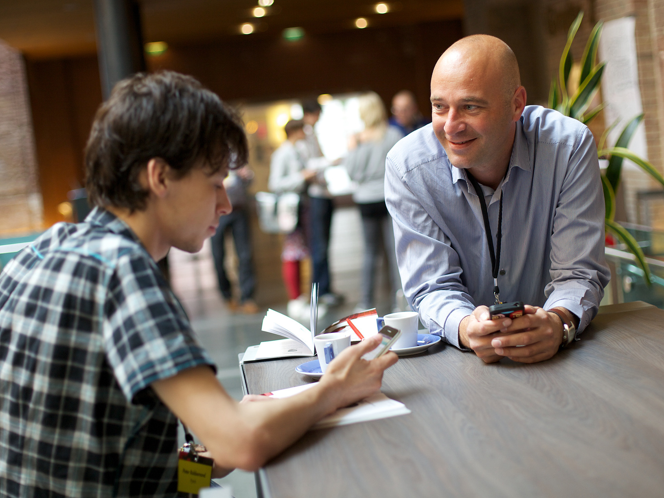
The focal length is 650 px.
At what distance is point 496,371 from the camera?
1395mm

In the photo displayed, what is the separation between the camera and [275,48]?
13014 mm

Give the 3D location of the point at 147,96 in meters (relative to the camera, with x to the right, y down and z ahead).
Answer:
(-0.32, -0.26, 1.12)

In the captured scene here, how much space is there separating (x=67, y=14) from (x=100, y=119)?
861 cm

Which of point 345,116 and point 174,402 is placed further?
point 345,116

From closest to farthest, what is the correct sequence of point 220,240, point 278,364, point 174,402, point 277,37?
point 174,402, point 278,364, point 220,240, point 277,37

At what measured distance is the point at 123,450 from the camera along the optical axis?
1.07m

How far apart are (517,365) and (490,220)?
0.57 metres

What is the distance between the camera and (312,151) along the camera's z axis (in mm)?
5973

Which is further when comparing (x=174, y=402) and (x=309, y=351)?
(x=309, y=351)

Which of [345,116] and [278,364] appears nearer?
[278,364]

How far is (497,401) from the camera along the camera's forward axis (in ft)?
3.99

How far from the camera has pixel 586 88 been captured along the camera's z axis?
3103 millimetres

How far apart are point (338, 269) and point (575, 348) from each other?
20.8ft

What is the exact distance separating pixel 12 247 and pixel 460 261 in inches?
136

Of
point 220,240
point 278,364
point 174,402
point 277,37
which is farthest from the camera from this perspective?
point 277,37

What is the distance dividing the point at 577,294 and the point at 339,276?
571 cm

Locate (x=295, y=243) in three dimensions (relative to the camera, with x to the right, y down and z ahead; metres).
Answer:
(-0.33, -0.05, 5.90)

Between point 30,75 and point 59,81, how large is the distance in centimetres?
129

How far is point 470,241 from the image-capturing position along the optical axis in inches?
74.8

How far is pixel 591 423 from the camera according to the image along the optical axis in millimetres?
1085

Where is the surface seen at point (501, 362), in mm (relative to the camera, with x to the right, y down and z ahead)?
(377, 253, 1457)

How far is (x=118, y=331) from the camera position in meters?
1.02
